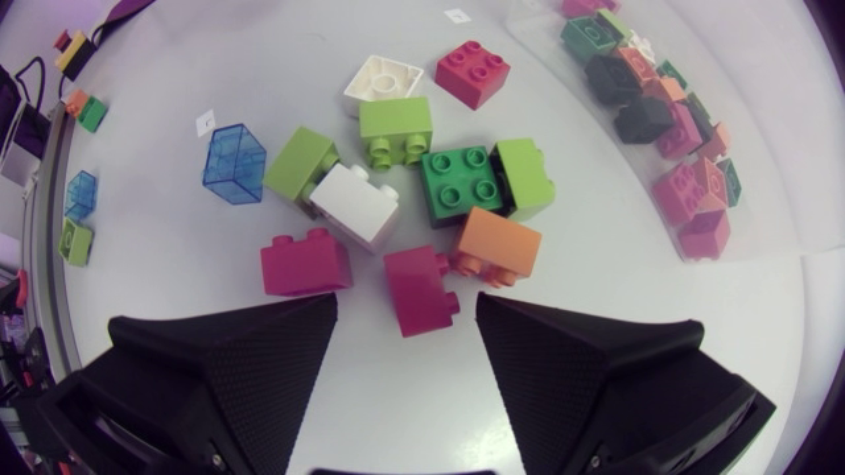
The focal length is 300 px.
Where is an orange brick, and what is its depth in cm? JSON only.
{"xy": [498, 247], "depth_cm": 11.2}
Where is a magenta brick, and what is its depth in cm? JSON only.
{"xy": [423, 290], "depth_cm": 10.8}
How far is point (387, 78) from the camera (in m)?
0.145
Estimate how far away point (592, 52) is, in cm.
13.2
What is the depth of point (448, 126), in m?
0.161
